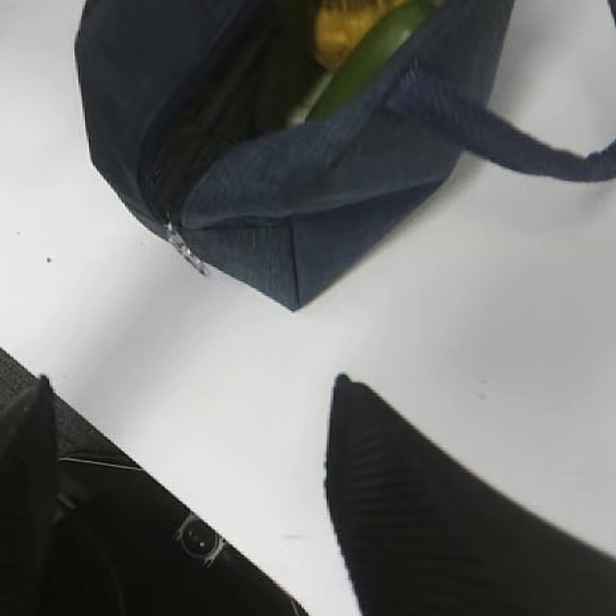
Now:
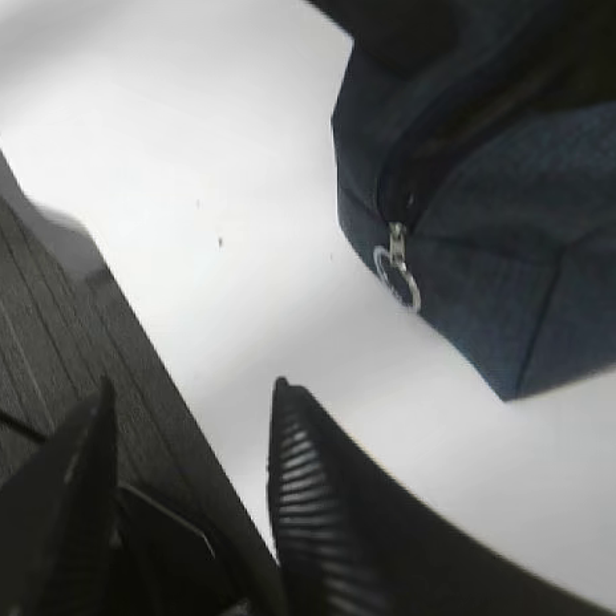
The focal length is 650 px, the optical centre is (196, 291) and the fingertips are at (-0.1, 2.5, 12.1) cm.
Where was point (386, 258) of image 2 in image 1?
[175, 245]
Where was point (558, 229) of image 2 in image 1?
[271, 211]
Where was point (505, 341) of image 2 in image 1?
[276, 277]
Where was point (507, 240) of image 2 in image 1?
[247, 220]
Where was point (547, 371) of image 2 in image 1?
[313, 284]
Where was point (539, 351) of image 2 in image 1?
[301, 275]
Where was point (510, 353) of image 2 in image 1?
[283, 282]
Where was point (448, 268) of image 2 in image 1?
[217, 245]
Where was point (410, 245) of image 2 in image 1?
[185, 235]
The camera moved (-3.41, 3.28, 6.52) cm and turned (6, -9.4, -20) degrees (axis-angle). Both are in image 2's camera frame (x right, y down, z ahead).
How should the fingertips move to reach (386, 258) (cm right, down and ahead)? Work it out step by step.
Same point in image 1: (175, 245)
Lens distortion: small
Corrected for the turn = (175, 245) rotated by (-6, 9.4, 20) degrees = (285, 326)
Shift in x = 285 - 386 = -101 px
Pixels from centre = 285 - 196 = 89 px
Depth = (focal length * move right - pixels from centre * move ahead) / shift = (650 * (-3.41) - 89 * 6.52) / (-101) = (-2216.5 - 580.28) / (-101) = -2796.78 / (-101) = 27.7 cm
Right of the camera = (x - centre x) * depth / focal length = (386 - 196) * 27.7 / 650 = 8.1 cm
Down from the camera = (y - centre y) * depth / focal length = (258 - 291) * 27.7 / 650 = -1.4 cm
From the fingertips = (right, down, depth) - fingertips = (8.1, -1.4, 27.7) - (-0.1, 2.5, 12.1) = (8.2, -3.9, 15.6) cm
Is that point where the fingertips would close? no
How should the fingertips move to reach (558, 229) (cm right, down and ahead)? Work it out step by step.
Same point in image 1: (271, 211)
Lens distortion: small
Corrected for the turn = (271, 211) rotated by (-6, 9.4, 20) degrees = (391, 327)
Shift in x = 391 - 558 = -167 px
Pixels from centre = 391 - 196 = 195 px
Depth = (focal length * move right - pixels from centre * move ahead) / shift = (650 * (-3.41) - 195 * 6.52) / (-167) = (-2216.5 - 1271.4) / (-167) = -3487.9 / (-167) = 20.9 cm
Right of the camera = (x - centre x) * depth / focal length = (558 - 196) * 20.9 / 650 = 11.6 cm
Down from the camera = (y - centre y) * depth / focal length = (229 - 291) * 20.9 / 650 = -2.0 cm
From the fingertips = (right, down, depth) - fingertips = (11.6, -2.0, 20.9) - (-0.1, 2.5, 12.1) = (11.7, -4.5, 8.8) cm
Is that point where the fingertips would close? no
